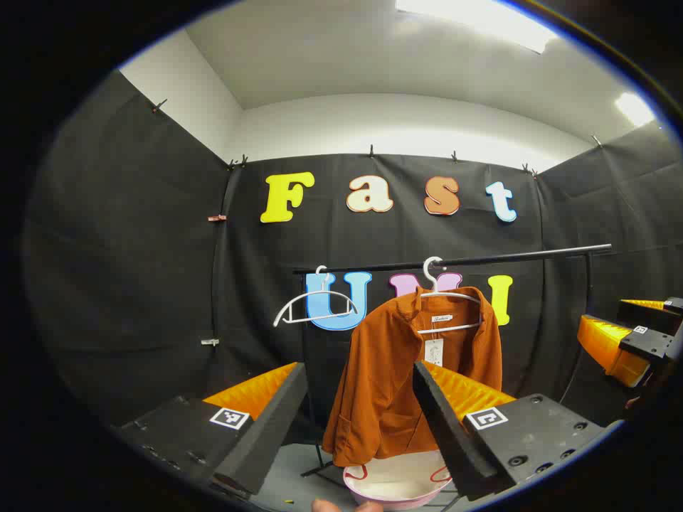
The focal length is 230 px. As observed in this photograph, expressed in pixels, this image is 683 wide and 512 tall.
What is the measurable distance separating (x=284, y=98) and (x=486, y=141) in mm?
1994

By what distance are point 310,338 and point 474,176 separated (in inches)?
53.68

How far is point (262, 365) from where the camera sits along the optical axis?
1.045m

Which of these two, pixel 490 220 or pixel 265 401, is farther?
pixel 490 220

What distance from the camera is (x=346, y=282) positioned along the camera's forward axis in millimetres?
1063

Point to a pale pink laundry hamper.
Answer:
(397, 486)

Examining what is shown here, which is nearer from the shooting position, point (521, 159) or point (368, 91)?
point (521, 159)

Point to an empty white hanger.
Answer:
(314,305)

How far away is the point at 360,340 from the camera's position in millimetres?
464

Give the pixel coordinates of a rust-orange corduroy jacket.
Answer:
(403, 377)

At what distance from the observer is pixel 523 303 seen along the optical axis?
91.2 cm

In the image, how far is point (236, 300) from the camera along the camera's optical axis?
42.90 inches

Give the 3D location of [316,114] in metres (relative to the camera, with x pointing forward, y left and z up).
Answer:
(1.685, 0.254, 1.450)

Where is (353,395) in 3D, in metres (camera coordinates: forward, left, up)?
(0.431, -0.019, -0.365)

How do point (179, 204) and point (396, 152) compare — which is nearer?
point (179, 204)

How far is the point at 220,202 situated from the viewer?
115.1 cm

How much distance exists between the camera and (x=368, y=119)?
5.264ft

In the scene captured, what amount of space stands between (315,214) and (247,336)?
81.5 centimetres

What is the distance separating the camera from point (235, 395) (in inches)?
3.58

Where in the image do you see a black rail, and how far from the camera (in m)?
[474,260], 0.438 m

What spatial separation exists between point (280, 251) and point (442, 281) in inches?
31.72
